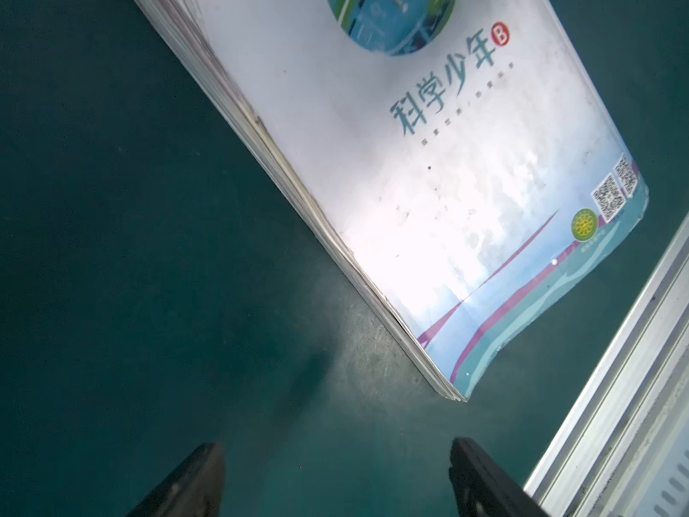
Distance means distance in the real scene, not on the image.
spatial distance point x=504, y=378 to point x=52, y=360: 0.23 metres
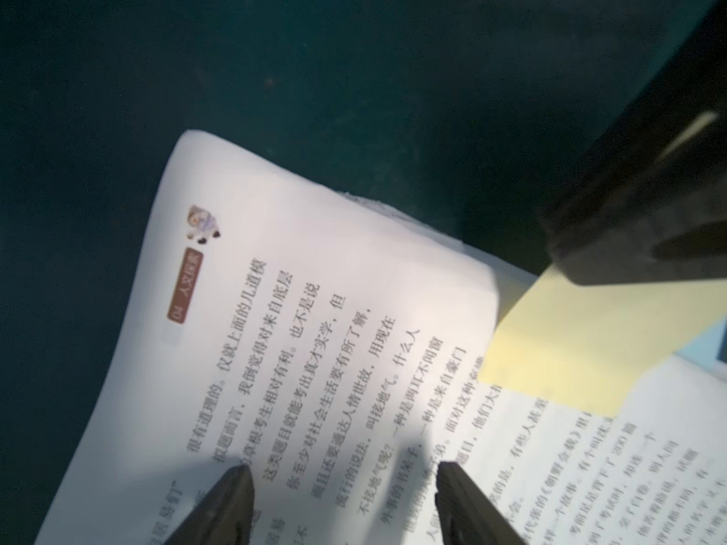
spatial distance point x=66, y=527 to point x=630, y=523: 0.21 metres
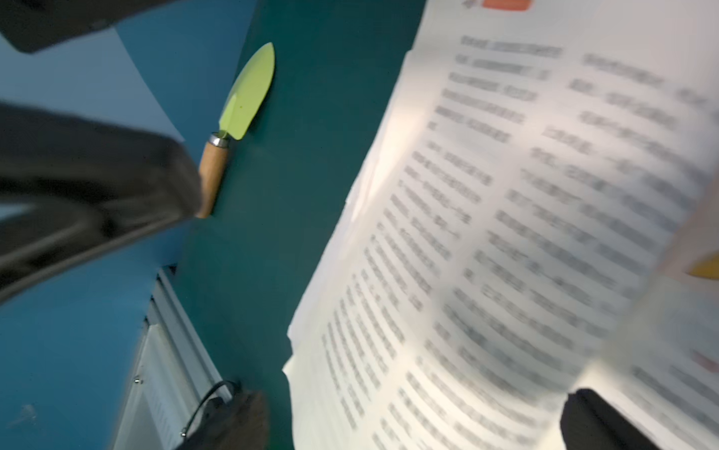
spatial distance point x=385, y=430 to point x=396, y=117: 0.17 metres
